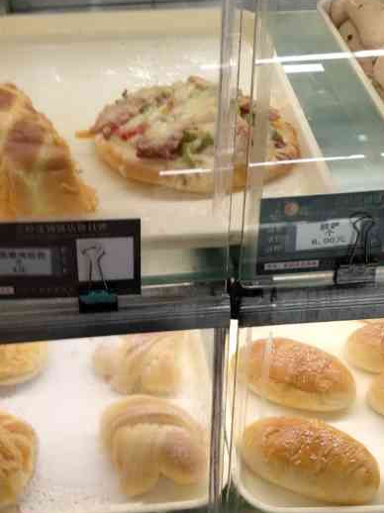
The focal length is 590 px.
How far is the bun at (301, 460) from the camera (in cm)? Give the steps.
Endpoints: (243, 430), (379, 488)
True span: about 15.1 cm
Span in the image = sqrt((379 - 243)^2 + (488 - 430)^2) = 148 px
Distance = focal length * true span / span in the image = 590 * 15.1 / 148 = 60.2 cm
